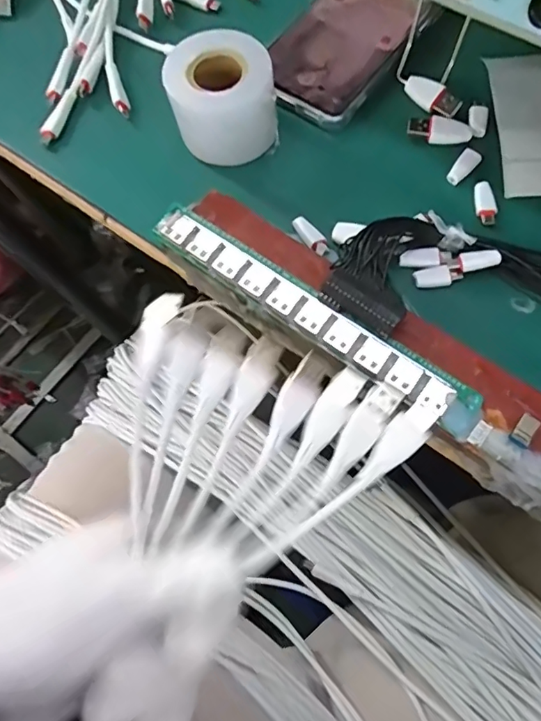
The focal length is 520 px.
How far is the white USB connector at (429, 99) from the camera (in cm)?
31.1
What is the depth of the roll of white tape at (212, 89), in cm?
29.3
